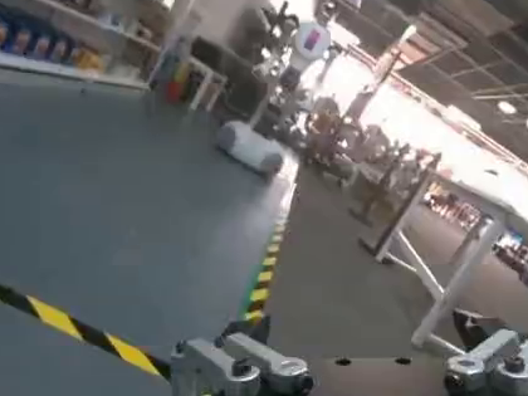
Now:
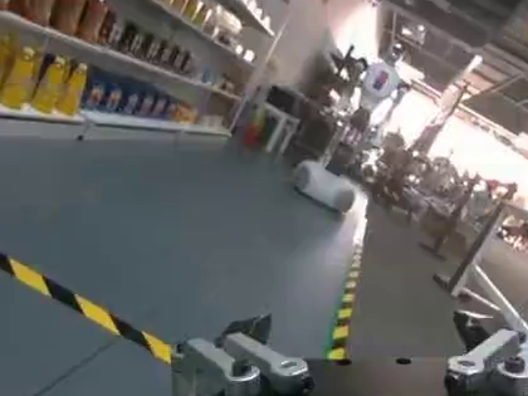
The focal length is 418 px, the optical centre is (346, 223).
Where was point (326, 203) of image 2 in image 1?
[252, 165]
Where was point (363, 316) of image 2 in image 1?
[285, 279]
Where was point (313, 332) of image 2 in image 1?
[230, 295]
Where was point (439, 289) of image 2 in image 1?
[364, 254]
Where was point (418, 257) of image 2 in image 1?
[345, 223]
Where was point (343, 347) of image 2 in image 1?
[261, 310]
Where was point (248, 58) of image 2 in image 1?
[167, 3]
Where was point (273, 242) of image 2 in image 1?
[192, 204]
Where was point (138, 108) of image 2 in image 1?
[31, 49]
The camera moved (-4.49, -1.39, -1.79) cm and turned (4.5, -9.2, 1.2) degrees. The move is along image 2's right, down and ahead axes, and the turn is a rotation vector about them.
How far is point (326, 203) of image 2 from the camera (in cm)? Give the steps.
Match in image 1: (252, 165)
Lens distortion: small
Corrected for the turn = (252, 165) rotated by (-4.5, 9.2, -1.2) degrees = (320, 200)
Shift in x = 320 - 326 = -6 px, too small to triangulate
Depth ≈ 385.9 cm
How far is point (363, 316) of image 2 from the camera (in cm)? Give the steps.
Match in image 1: (285, 279)
Lens distortion: small
Corrected for the turn = (285, 279) rotated by (-4.5, 9.2, -1.2) degrees = (354, 313)
Shift in x = 354 - 363 = -9 px, too small to triangulate
Depth ≈ 185.8 cm
